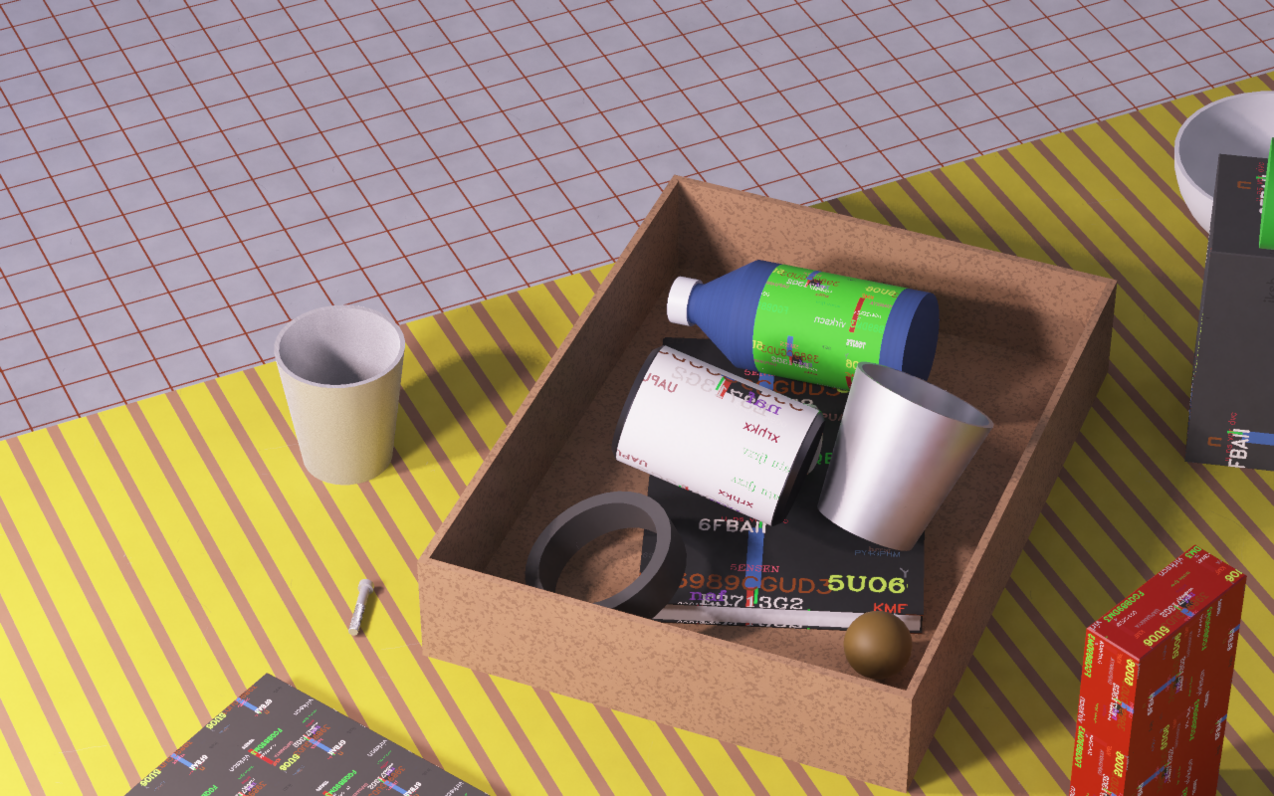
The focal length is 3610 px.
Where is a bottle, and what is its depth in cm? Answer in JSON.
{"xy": [809, 322], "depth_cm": 222.9}
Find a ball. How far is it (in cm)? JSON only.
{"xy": [878, 645], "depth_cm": 207.6}
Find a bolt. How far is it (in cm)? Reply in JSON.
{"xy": [360, 605], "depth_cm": 214.6}
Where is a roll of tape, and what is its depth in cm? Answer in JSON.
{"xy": [600, 522], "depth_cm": 216.3}
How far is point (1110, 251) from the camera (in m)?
2.415
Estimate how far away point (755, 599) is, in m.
2.131
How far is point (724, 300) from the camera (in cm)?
225.6
